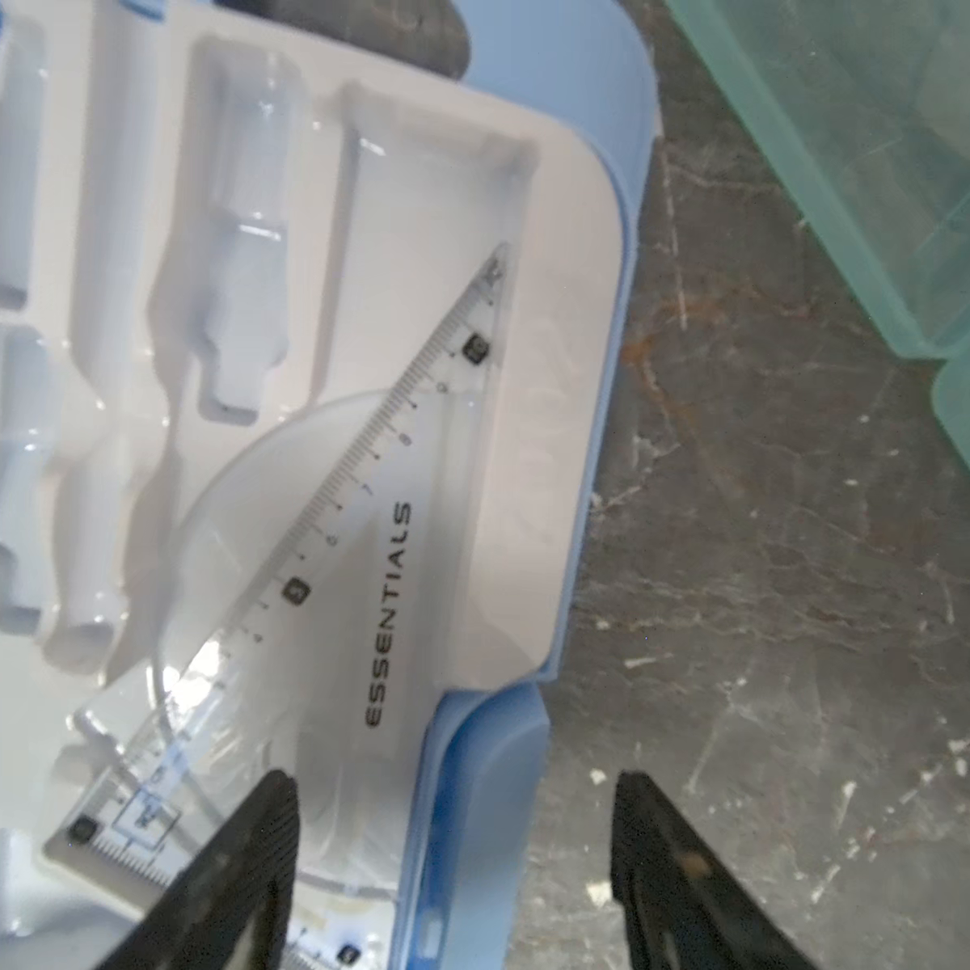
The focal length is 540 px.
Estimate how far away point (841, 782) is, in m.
0.132
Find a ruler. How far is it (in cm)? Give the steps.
Position in the image: (130, 840)
Edges: (100, 884), (501, 244)
Size in the image = √((501 − 100)² + (884 − 244)²) = 755 px
Physical size ≈ 11.9 cm
Depth = focal length × physical size / size in the image = 540 × 11.9 / 755 = 8.5 cm
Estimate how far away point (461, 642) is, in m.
0.091
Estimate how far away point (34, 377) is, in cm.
8.0
